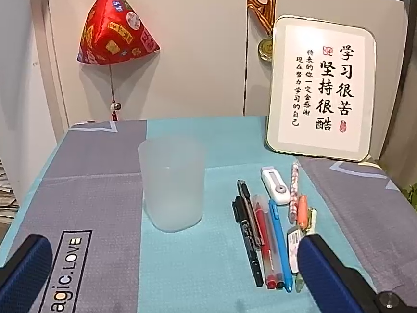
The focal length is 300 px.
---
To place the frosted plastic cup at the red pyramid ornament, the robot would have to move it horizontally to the left in the image.
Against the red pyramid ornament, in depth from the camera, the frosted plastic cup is closer.
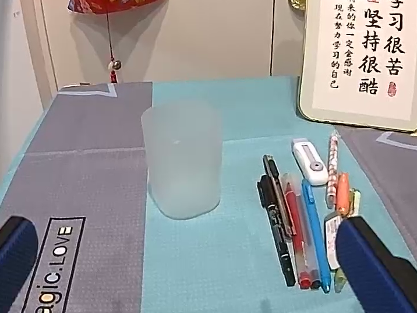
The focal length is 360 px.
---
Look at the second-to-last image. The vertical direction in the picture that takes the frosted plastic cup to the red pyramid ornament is up.
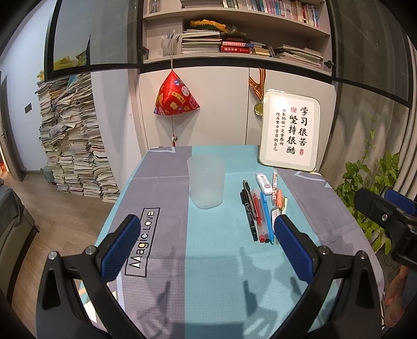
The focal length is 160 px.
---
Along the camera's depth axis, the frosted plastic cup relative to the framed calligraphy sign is closer.
